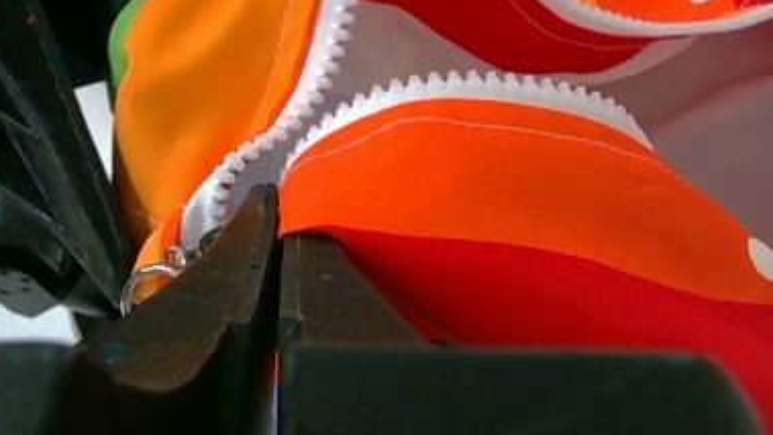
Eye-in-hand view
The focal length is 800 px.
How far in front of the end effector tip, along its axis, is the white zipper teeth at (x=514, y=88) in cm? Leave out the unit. 1.2
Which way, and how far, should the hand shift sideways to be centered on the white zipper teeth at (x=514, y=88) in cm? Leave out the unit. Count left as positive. -4.1
